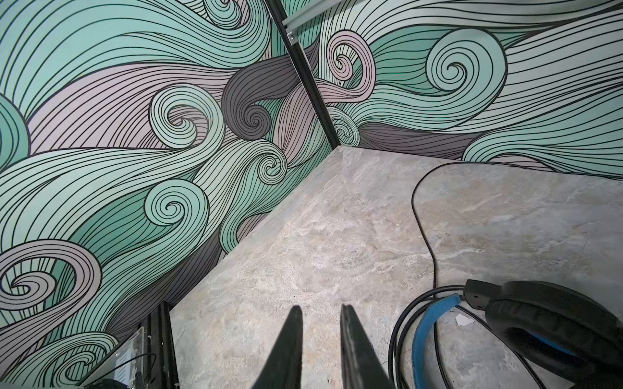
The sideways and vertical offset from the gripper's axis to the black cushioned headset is 21.2 cm to the right and 10.2 cm down.
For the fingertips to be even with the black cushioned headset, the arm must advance 5.9 cm.
